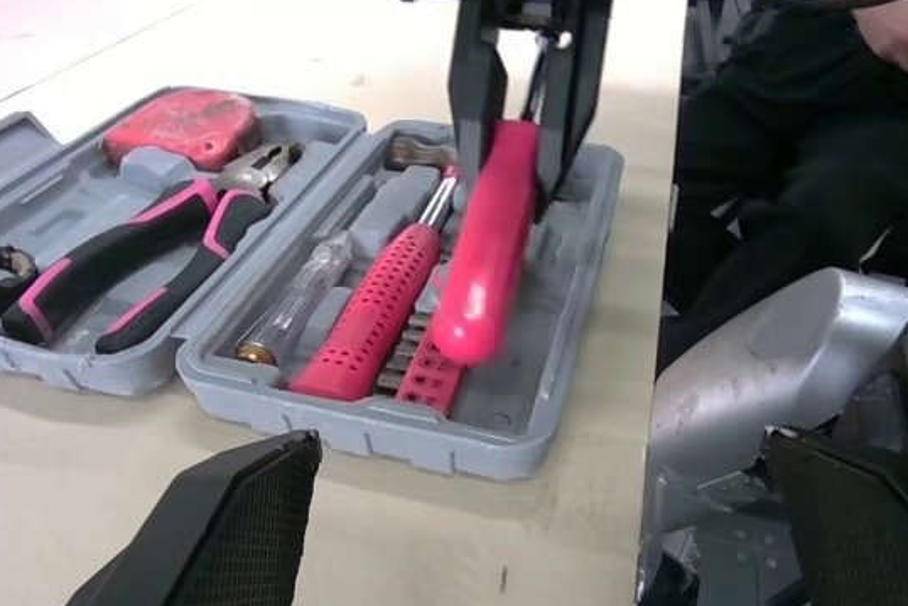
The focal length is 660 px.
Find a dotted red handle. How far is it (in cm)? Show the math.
Location: (367, 313)
Edges: (349, 299), (401, 335)
Size in pixels = √((401 − 349)² + (335 − 299)²) = 63 px
Actual size ≈ 2.3 cm
Depth = focal length × actual size ÷ size in pixels = 660 × 2.3 ÷ 63 = 24.1 cm
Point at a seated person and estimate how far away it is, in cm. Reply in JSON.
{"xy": [900, 43], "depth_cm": 73.3}
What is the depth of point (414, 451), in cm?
19.1
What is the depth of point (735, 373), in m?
0.40
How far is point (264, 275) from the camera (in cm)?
23.7
